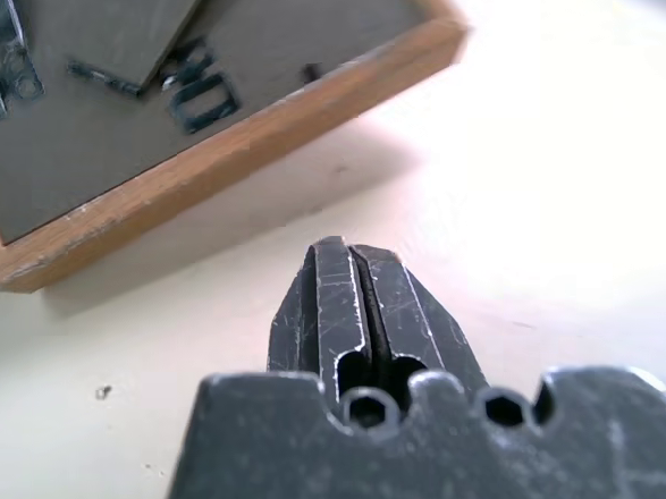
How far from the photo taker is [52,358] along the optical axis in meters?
0.148

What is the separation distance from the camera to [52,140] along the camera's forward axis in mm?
135

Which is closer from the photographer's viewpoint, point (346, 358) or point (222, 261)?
point (346, 358)

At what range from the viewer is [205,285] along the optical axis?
15.6 cm

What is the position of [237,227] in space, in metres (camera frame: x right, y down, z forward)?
(-0.035, -0.008, 0.162)

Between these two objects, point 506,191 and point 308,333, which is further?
point 506,191

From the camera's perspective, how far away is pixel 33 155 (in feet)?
0.441

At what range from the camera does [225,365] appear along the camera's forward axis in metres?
0.146

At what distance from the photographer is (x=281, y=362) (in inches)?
2.61

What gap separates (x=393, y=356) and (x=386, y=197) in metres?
0.104

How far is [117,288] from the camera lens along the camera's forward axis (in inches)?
6.15

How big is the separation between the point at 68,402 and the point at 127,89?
10.2 cm

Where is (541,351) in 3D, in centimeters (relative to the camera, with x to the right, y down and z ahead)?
(6.6, 3.2, 14.4)

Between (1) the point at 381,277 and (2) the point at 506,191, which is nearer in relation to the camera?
(1) the point at 381,277

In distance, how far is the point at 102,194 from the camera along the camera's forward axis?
0.132 metres

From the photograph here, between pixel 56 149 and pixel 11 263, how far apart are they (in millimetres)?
37

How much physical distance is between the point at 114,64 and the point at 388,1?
0.086 m

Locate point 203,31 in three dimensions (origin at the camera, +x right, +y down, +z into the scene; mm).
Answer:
(-40, -67, 135)

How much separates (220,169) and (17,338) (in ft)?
0.314

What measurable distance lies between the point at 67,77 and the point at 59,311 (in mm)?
79

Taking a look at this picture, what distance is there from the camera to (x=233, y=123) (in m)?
0.133
